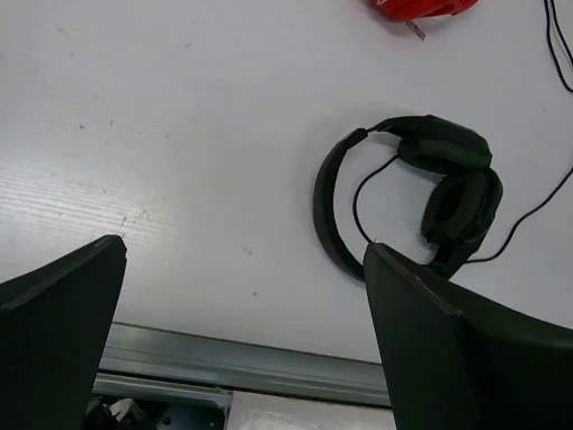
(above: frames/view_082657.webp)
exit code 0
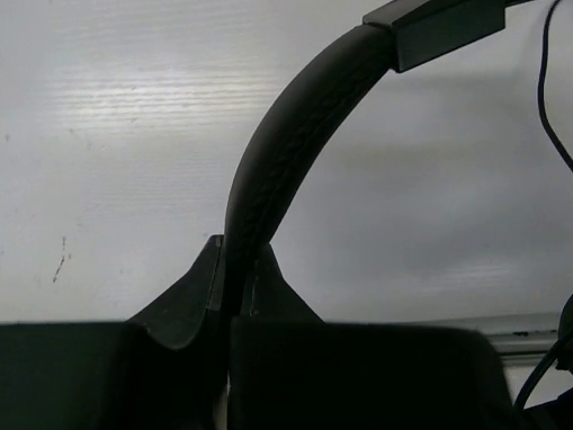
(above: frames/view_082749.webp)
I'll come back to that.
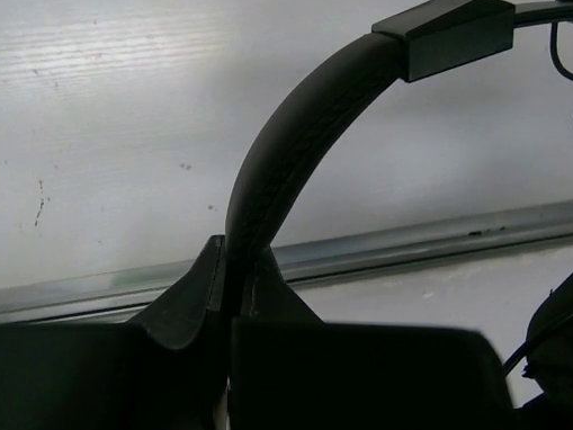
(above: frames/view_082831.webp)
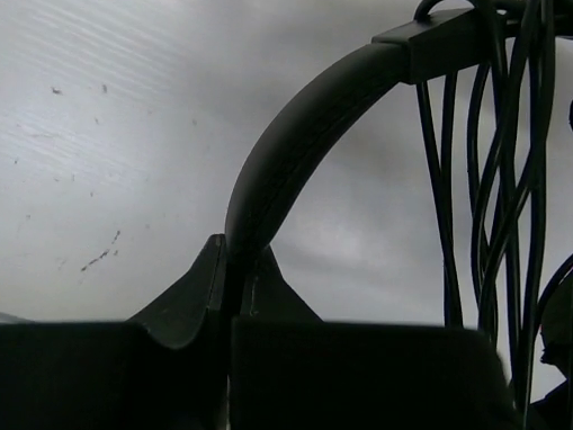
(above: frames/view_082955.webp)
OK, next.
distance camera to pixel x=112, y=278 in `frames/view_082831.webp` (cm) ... 38
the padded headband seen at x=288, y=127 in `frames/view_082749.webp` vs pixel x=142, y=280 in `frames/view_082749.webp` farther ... pixel x=142, y=280 in `frames/view_082749.webp`
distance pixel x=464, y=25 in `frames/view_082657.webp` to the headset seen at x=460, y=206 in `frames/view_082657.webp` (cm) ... 26
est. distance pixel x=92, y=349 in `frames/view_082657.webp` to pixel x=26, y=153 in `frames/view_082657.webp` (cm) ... 31
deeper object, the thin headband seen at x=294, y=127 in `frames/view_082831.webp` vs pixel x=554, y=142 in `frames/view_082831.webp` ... pixel x=554, y=142 in `frames/view_082831.webp`
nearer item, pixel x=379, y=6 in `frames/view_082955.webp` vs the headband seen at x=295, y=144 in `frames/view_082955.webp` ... headband seen at x=295, y=144 in `frames/view_082955.webp`
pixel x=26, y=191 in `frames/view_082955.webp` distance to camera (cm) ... 25
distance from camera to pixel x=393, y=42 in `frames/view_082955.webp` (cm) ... 11
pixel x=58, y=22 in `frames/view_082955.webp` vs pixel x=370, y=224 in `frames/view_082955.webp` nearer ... pixel x=58, y=22 in `frames/view_082955.webp`
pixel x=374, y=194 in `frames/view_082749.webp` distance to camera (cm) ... 35
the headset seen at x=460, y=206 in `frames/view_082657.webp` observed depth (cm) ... 44
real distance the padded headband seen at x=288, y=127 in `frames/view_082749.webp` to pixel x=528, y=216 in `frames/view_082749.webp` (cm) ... 32
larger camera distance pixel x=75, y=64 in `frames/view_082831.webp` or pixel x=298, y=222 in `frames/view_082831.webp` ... pixel x=298, y=222 in `frames/view_082831.webp`
